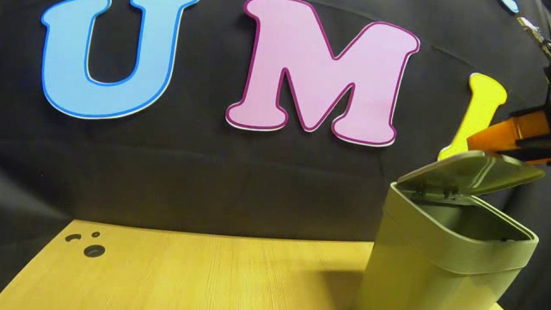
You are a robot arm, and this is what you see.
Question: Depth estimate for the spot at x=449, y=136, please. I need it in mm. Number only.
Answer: 563

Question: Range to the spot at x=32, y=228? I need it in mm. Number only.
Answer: 494

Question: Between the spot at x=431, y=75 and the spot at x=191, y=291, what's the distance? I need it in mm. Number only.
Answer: 699

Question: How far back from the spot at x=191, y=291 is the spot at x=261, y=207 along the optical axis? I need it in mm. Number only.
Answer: 172

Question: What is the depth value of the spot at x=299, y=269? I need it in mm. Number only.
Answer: 541

